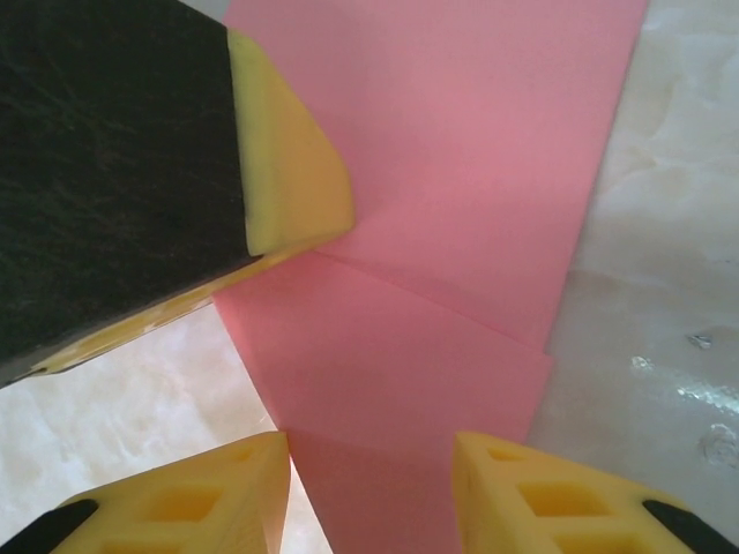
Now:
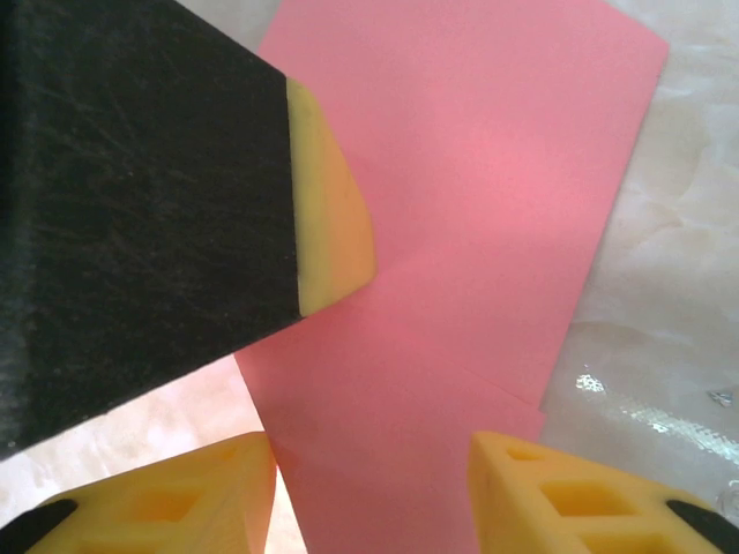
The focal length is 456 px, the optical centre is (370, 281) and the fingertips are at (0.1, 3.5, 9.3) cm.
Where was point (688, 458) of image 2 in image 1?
[668, 405]
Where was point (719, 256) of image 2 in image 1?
[696, 195]
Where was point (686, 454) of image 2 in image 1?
[666, 400]
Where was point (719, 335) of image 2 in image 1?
[697, 276]
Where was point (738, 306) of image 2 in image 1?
[715, 246]
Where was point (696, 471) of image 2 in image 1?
[677, 417]
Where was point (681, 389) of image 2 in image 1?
[660, 334]
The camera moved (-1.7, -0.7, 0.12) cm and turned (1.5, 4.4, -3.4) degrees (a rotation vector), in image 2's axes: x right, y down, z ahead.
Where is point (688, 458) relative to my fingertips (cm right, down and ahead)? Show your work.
Match in image 1: (668, 405)
Lens distortion: small
Without the rotation = (668, 405) rotated by (-1.5, -4.4, 3.4) degrees = (615, 428)
Parallax in x = 615 − 688 = -73 px
Pixels from centre = 615 − 370 = 245 px
Depth = (focal length × move right − pixels from centre × move ahead) / parallax = (456 × (-1.7) − 245 × 0.12) / (-73) = (-775.2 − 29.4) / (-73) = -804.6 / (-73) = 11.0 cm
Right of the camera = (x − centre x) × depth / focal length = (688 − 370) × 11.0 / 456 = 7.7 cm
Down from the camera = (y − centre y) × depth / focal length = (458 − 281) × 11.0 / 456 = 4.3 cm
From the fingertips = (right, down, depth) − fingertips = (7.7, 4.3, 11.0) − (0.1, 3.5, 9.3) = (7.6, 0.8, 1.7) cm
Between the fingers? no
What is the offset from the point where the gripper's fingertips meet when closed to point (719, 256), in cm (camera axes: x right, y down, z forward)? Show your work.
Match in image 1: (696, 195)
Lens distortion: small
Without the rotation = (696, 195) rotated by (-1.5, -4.4, 3.4) degrees = (648, 229)
Parallax in x = 648 − 719 = -71 px
Pixels from centre = 648 − 370 = 278 px
Depth = (focal length × move right − pixels from centre × move ahead) / parallax = (456 × (-1.7) − 278 × 0.12) / (-71) = (-775.2 − 33.36) / (-71) = -808.56 / (-71) = 11.4 cm
Right of the camera ≈ 8.9 cm
Down from the camera ≈ -0.6 cm
From the fingertips = (right, down, depth) − fingertips = (8.9, -0.6, 11.4) − (0.1, 3.5, 9.3) = (8.8, -4.1, 2.1) cm
Between the fingers? no
